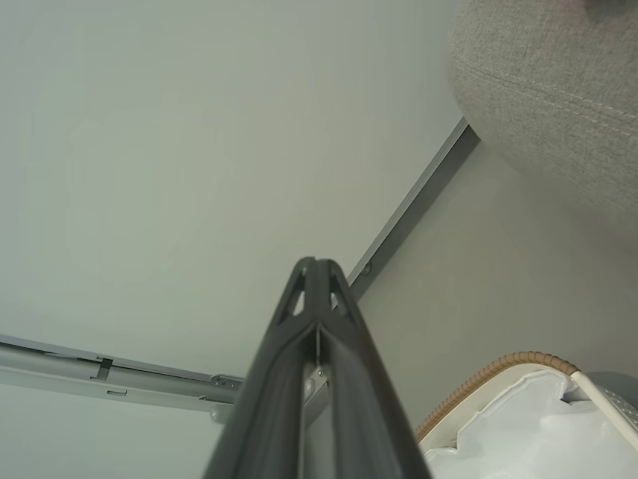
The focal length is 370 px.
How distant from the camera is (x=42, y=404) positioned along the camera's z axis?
613mm

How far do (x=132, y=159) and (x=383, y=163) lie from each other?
1.408 ft

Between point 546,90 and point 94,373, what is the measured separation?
0.893 m

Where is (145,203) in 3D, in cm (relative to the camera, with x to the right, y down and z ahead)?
(-30.1, -6.2, 61.8)

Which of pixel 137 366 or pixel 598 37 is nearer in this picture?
pixel 598 37

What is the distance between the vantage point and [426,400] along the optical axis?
0.619 meters

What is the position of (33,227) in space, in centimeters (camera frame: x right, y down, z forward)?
(-48.8, -2.0, 59.3)

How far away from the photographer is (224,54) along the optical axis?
0.524m

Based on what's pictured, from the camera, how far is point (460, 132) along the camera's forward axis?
666 millimetres

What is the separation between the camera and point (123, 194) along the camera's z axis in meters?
0.601

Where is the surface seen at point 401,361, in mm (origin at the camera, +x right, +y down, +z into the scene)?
(157, 233, 698)

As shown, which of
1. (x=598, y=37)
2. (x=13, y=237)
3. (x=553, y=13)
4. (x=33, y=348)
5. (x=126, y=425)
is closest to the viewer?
(x=598, y=37)

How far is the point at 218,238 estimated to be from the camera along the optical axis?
685 millimetres

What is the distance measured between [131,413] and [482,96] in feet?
2.548

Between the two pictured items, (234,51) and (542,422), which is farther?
(234,51)

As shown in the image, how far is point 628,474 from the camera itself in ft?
1.046

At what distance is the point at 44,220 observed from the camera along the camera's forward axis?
59.2 cm

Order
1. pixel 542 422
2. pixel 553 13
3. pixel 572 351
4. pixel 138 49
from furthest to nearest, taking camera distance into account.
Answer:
pixel 138 49, pixel 572 351, pixel 542 422, pixel 553 13

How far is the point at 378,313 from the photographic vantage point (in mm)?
805

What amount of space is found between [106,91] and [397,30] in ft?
1.452

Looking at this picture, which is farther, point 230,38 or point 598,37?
point 230,38

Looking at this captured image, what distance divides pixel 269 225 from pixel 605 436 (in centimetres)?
54.9

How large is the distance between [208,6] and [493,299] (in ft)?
1.955
